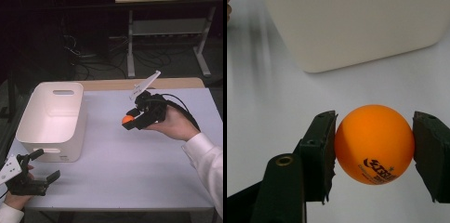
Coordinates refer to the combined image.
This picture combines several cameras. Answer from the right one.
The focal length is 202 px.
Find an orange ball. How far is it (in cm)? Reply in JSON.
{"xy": [374, 144], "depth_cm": 8.2}
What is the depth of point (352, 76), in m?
0.315
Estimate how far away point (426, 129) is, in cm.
8.3
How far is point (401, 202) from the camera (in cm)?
23.9
